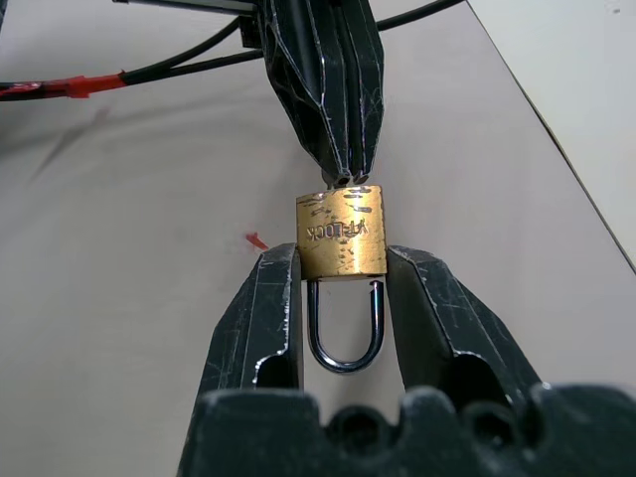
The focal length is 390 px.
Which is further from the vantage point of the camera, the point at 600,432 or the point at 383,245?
the point at 383,245

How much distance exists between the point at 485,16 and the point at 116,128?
0.29m

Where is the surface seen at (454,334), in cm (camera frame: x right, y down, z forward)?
(2.4, 1.6, 6.6)

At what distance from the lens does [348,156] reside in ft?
0.34

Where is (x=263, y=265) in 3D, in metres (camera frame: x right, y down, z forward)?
(-0.011, 0.006, 0.087)

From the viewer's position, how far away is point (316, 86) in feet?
0.35

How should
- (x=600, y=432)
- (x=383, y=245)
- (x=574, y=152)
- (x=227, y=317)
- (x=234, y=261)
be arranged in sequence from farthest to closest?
1. (x=574, y=152)
2. (x=234, y=261)
3. (x=383, y=245)
4. (x=227, y=317)
5. (x=600, y=432)

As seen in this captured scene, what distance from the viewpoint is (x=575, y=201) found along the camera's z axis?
0.764ft

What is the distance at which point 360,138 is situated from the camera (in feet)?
0.35

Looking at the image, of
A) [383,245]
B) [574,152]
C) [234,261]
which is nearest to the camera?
[383,245]

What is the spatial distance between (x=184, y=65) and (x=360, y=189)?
22.0 centimetres

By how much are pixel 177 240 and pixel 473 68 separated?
24.2cm

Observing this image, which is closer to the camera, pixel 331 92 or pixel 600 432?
pixel 600 432

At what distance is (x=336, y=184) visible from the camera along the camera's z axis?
10.6 cm

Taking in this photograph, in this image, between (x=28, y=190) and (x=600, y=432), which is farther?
(x=28, y=190)

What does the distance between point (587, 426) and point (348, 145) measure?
0.257 ft

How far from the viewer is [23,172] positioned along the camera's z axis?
232 mm

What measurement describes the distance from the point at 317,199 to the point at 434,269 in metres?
0.04

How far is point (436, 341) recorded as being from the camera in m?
0.07

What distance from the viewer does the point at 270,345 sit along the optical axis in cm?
6.3

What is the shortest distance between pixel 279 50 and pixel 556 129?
0.23 m

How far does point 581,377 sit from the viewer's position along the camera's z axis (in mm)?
182

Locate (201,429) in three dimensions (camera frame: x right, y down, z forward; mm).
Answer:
(-15, 26, 52)
